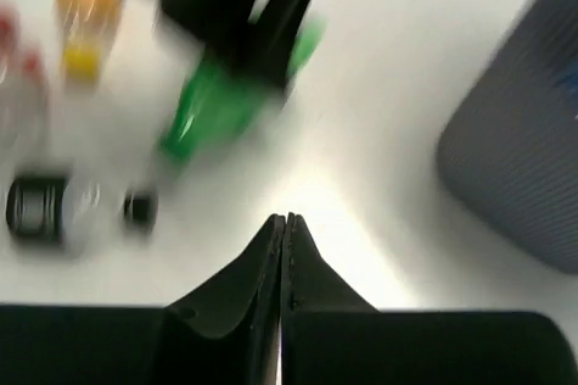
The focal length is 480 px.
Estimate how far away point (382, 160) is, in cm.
45.0
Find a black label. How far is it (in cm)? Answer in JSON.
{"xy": [34, 199], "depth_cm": 34.7}
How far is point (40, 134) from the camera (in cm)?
42.2
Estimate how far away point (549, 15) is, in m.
0.266
